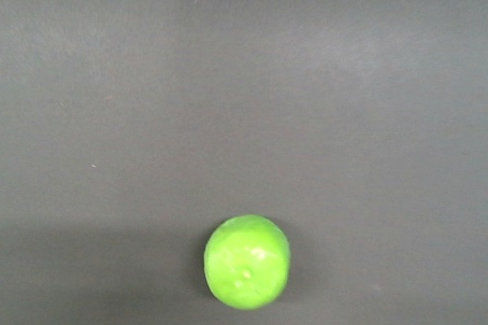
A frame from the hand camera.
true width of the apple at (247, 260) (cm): 7.1
